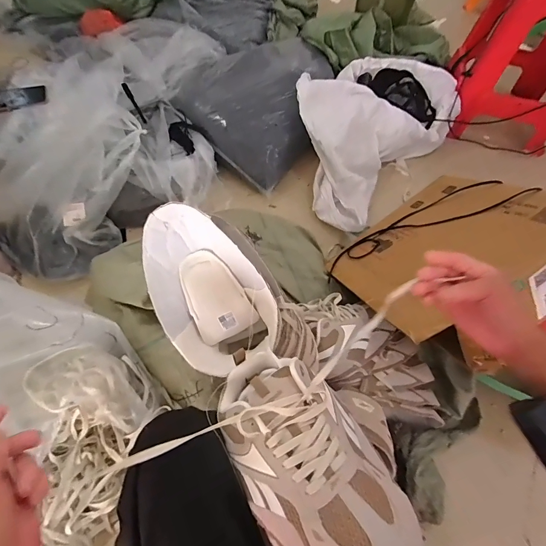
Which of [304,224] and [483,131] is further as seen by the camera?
[483,131]

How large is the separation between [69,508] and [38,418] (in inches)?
6.13

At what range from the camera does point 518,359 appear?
335 mm

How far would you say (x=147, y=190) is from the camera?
37.55 inches

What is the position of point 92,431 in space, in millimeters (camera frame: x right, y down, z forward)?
(-312, 273, 593)

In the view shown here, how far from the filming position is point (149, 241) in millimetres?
493

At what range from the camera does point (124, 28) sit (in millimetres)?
1225

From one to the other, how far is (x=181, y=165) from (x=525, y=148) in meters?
1.29

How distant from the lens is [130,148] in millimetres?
933

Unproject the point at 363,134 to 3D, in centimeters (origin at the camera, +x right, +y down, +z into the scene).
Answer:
(28.9, -44.1, 109.6)

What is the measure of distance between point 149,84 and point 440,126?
1.01 m

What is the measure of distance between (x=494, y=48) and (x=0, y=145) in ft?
5.21

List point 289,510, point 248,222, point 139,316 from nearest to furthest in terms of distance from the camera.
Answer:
point 289,510 → point 139,316 → point 248,222

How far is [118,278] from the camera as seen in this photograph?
2.230ft

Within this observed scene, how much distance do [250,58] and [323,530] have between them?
1.31 metres

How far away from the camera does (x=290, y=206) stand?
1.08 m

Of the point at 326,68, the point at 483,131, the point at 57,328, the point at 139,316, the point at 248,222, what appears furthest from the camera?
the point at 483,131

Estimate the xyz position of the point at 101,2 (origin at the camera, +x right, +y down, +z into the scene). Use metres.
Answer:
(-0.670, -1.060, 1.347)

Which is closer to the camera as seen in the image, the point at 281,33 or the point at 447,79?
the point at 447,79

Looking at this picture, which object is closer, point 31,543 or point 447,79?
point 31,543

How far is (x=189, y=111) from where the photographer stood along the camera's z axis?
1077 millimetres

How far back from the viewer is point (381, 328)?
66.0 cm

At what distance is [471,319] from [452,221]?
0.45 m
